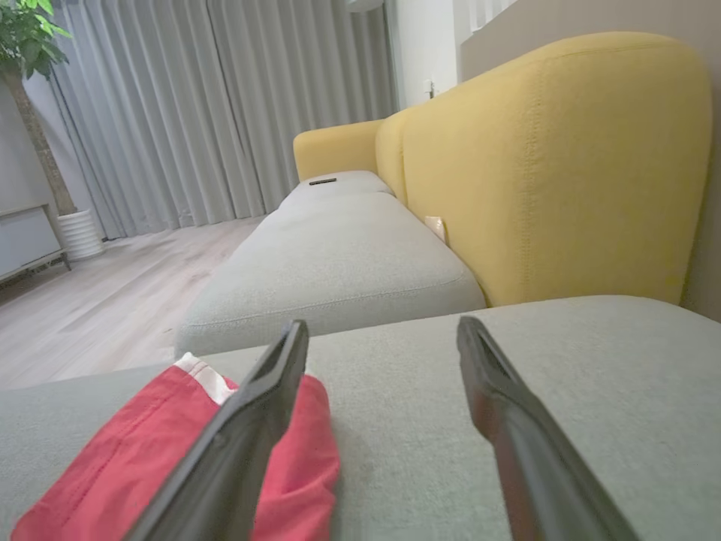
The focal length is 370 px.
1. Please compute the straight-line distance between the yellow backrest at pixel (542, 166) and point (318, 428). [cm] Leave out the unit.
47.8
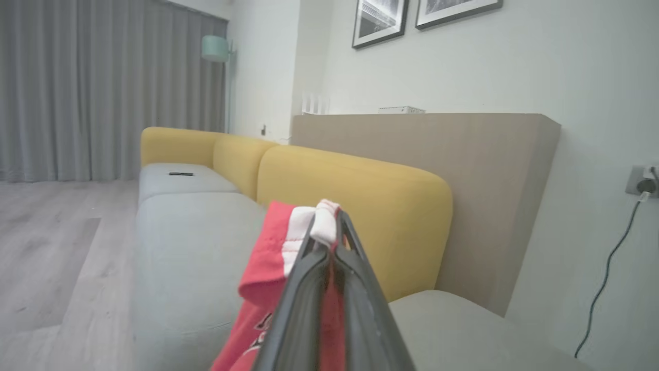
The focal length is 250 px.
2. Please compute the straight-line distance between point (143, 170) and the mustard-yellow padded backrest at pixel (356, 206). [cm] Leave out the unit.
208.7
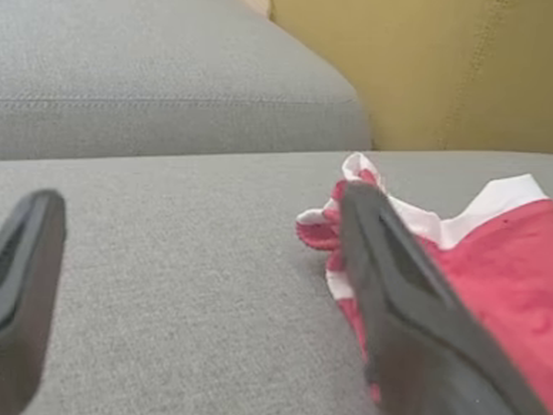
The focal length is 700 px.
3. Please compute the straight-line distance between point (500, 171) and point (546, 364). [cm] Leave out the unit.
33.7
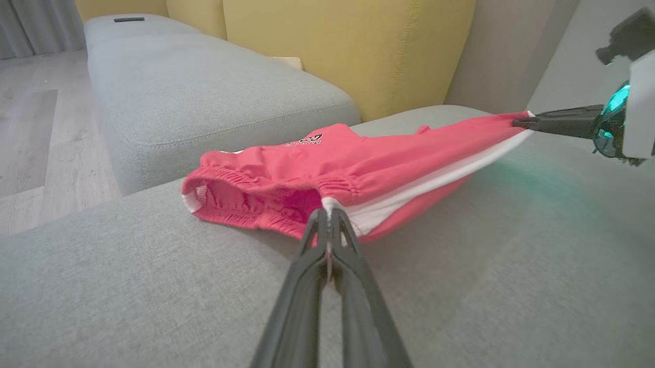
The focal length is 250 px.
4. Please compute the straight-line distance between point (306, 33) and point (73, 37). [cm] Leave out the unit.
303.0
